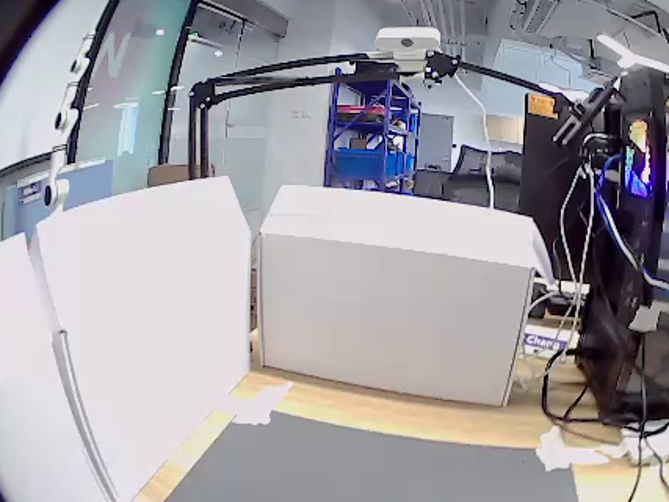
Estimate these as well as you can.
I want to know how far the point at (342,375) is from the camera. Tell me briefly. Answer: The distance between the lens and the point at (342,375) is 0.580 m.
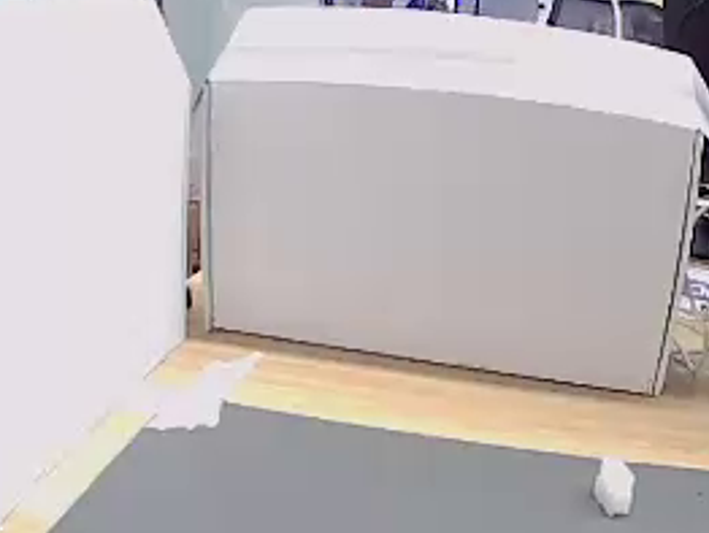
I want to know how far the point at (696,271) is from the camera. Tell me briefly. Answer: The distance between the lens and the point at (696,271) is 0.752 m.
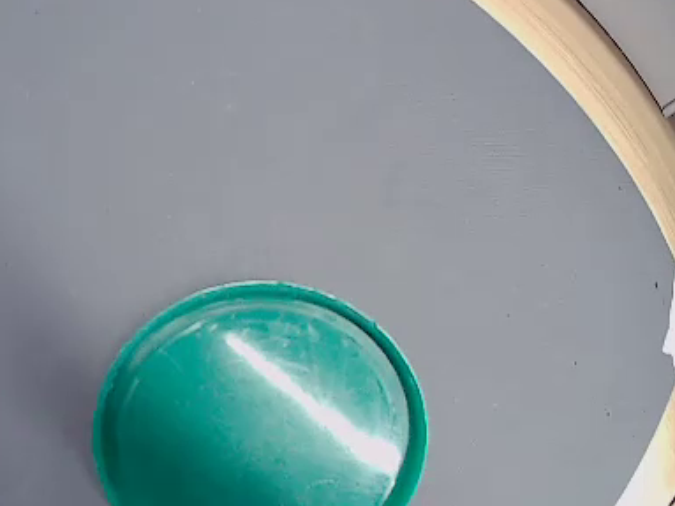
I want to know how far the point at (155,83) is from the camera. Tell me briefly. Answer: The distance between the lens and the point at (155,83) is 0.135 m.
